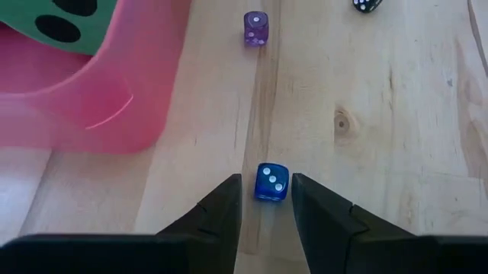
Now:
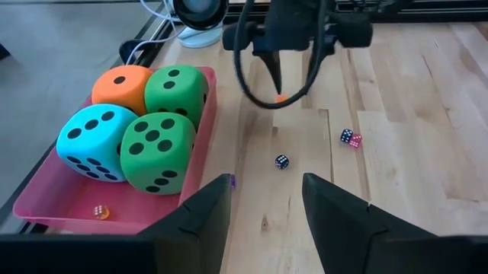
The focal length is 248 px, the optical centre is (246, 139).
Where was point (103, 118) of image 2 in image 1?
out of view
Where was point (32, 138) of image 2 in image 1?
out of view
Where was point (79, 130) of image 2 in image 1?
out of view
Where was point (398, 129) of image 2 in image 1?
out of view
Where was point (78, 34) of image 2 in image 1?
out of view
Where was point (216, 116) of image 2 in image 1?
out of view
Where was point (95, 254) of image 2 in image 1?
on the gripper
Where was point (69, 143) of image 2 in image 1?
out of view
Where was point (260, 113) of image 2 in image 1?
out of view
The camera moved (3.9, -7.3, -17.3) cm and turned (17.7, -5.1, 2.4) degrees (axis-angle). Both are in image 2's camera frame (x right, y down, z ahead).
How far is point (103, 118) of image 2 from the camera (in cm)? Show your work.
Same point in image 1: out of view, so can't triangulate
Estimated depth ≈ 31.3 cm
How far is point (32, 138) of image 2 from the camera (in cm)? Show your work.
Same point in image 1: out of view, so can't triangulate
Estimated depth ≈ 164.1 cm
